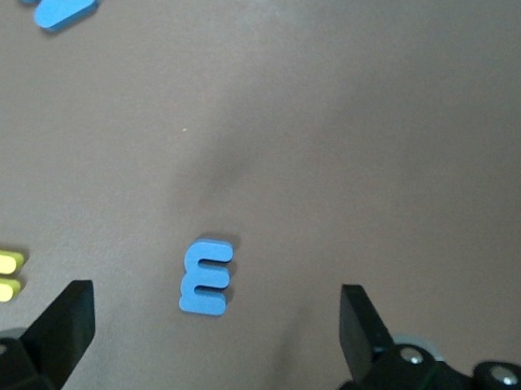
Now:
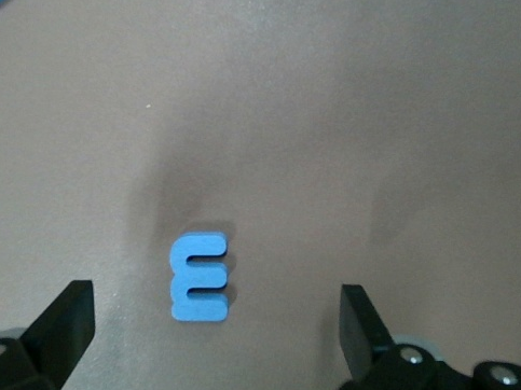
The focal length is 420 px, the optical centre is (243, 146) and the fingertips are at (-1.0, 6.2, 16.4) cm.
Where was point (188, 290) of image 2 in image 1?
[196, 287]
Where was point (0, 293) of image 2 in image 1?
[31, 268]
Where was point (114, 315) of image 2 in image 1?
[128, 300]
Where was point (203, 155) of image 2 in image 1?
[223, 170]
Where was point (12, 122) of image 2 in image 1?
[65, 125]
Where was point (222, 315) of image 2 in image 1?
[221, 310]
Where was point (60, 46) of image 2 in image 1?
[117, 67]
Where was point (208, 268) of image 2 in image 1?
[215, 271]
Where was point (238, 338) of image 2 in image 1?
[231, 331]
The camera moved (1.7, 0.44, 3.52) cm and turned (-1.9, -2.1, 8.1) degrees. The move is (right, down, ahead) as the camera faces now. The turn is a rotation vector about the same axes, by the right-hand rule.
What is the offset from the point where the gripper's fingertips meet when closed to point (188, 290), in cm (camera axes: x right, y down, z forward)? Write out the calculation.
Same point in image 1: (196, 287)
Lens distortion: small
Without the rotation = (196, 287) rotated by (1.9, 2.1, -8.1) degrees = (231, 275)
Parallax in x = 231 - 188 = 43 px
Pixels from centre = 231 - 243 = -12 px
Depth = (focal length * move right - pixels from centre * move ahead) / parallax = (420 * 1.7 - (-12) * 3.52) / 43 = (714 - (-42.24)) / 43 = 756.24 / 43 = 17.6 cm
Right of the camera = (x - centre x) * depth / focal length = (188 - 243) * 17.6 / 420 = -2.3 cm
Down from the camera = (y - centre y) * depth / focal length = (290 - 146) * 17.6 / 420 = 6.0 cm
From the fingertips = (right, down, depth) - fingertips = (-2.3, 6.0, 17.6) - (-1.0, 6.2, 16.4) = (-1.3, -0.2, 1.2) cm
If I closed now, would that point be between the fingertips? maybe
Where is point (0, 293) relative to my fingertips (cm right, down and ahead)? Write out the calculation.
Same point in image 1: (31, 268)
Lens distortion: small
Without the rotation = (31, 268) rotated by (1.9, 2.1, -8.1) degrees = (70, 278)
Parallax in x = 70 - 0 = 70 px
Pixels from centre = 70 - 243 = -173 px
Depth = (focal length * move right - pixels from centre * move ahead) / parallax = (420 * 1.7 - (-173) * 3.52) / 70 = (714 - (-608.96)) / 70 = 1322.96 / 70 = 18.9 cm
Right of the camera ≈ -11.1 cm
Down from the camera ≈ 6.7 cm
From the fingertips = (right, down, depth) - fingertips = (-11.1, 6.7, 18.9) - (-1.0, 6.2, 16.4) = (-10.1, 0.5, 2.5) cm
If I closed now, would that point be between the fingertips? no
